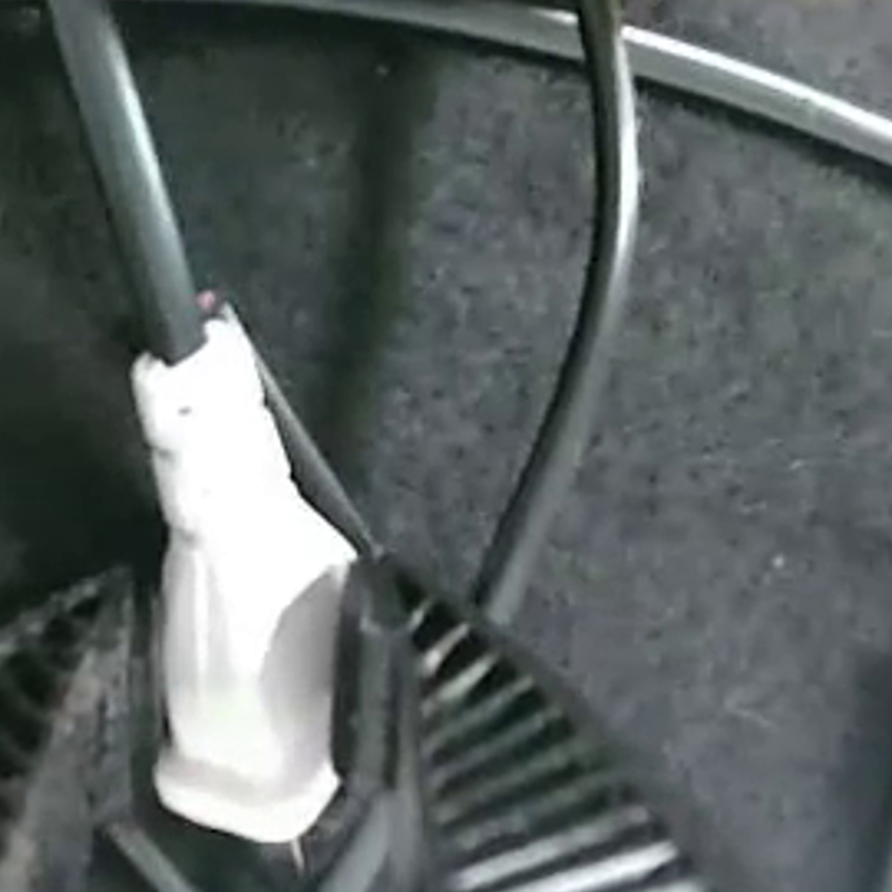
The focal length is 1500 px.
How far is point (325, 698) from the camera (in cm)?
11.8
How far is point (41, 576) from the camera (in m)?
0.128
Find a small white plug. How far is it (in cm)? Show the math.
Location: (239, 645)
Opposite edges: (164, 583), (346, 572)
Size in pixels = √((346 - 164)² + (583 - 572)²) = 182 px
Real size ≈ 1.4 cm
Depth = focal length · real size / size in pixels = 1500 · 1.4 / 182 = 11.5 cm
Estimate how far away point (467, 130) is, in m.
0.136
